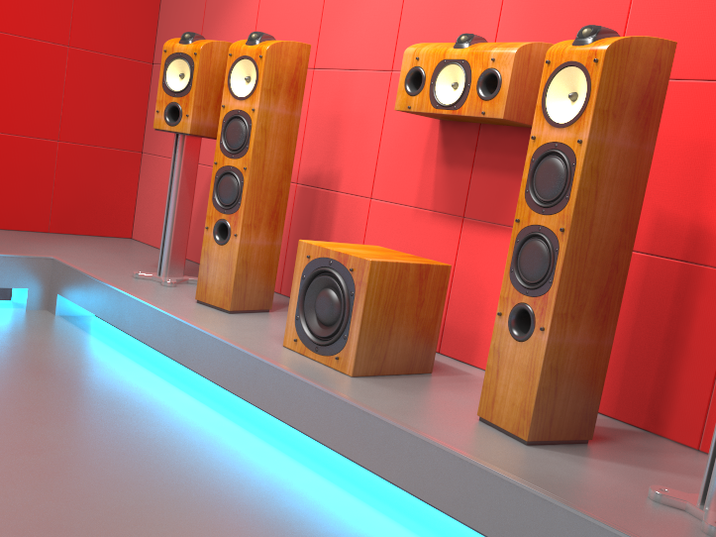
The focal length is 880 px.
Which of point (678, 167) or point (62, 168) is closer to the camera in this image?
point (678, 167)

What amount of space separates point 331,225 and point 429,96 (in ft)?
2.92

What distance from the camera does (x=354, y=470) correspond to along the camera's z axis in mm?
2568

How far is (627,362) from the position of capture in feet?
8.67

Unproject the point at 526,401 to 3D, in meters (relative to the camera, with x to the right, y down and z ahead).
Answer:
(0.42, 0.34, 2.24)

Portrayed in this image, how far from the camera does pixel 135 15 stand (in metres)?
4.82

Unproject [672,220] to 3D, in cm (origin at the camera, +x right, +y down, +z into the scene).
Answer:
(89, -14, 256)

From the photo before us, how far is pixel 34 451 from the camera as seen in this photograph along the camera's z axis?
228 cm

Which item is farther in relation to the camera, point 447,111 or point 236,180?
point 236,180

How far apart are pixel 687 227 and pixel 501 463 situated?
94 centimetres

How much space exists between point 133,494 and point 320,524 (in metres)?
0.47

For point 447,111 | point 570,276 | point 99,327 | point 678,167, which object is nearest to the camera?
point 570,276

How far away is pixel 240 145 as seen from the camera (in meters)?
3.26

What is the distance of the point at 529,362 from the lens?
225cm

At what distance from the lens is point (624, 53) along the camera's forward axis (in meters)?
2.15

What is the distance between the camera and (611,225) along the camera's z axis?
2.23m

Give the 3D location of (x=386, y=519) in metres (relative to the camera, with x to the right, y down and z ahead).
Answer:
(0.07, 0.64, 2.24)

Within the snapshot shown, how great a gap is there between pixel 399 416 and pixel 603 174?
2.60ft

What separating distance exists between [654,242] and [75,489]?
1.74 metres

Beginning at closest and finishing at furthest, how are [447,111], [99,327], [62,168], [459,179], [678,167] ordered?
[678,167] → [447,111] → [459,179] → [99,327] → [62,168]

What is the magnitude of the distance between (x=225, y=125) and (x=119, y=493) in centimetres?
163

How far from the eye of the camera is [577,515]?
5.98 feet

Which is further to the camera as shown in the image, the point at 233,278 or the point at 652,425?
the point at 233,278
